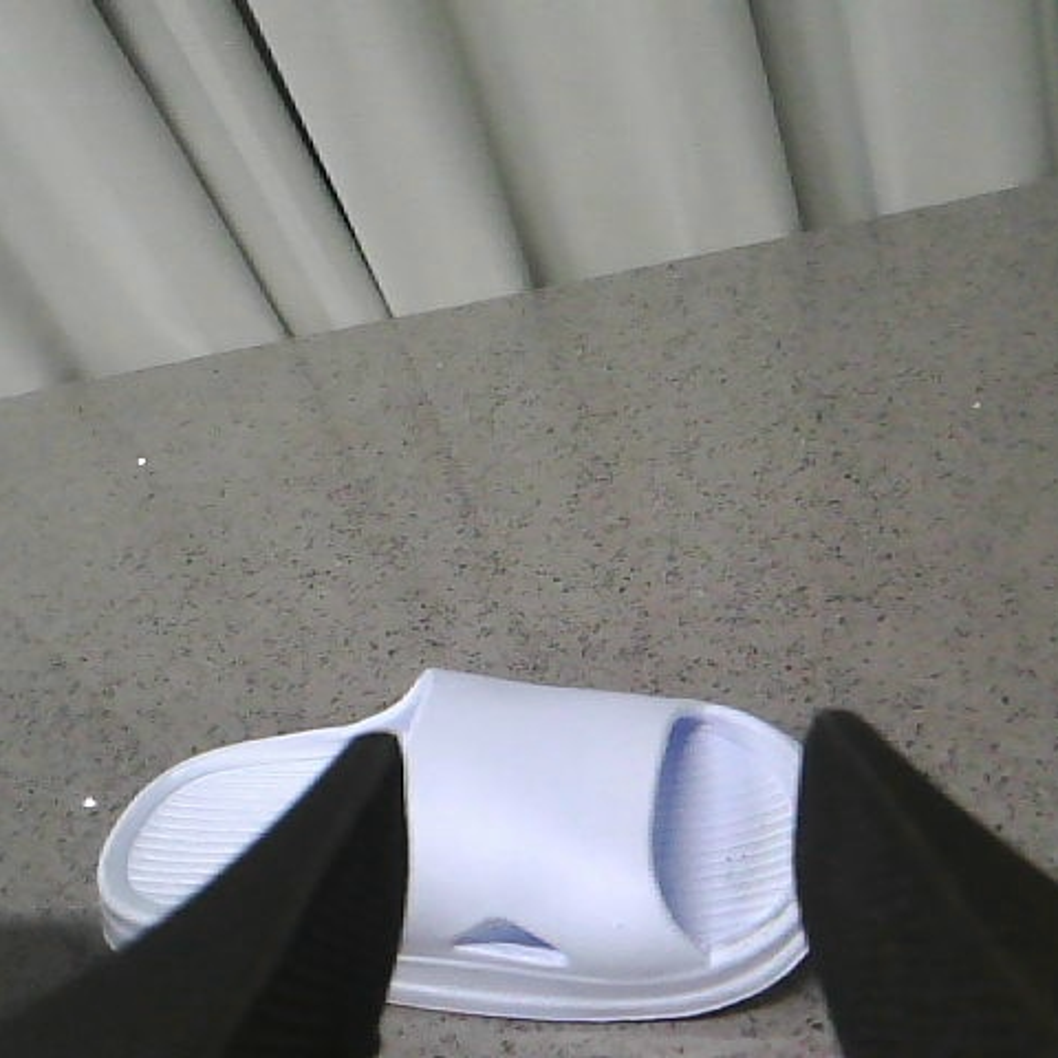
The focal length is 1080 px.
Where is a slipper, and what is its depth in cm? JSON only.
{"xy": [602, 836], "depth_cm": 29.2}
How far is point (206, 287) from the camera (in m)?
0.714
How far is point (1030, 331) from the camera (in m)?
0.497
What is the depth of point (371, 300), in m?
0.714
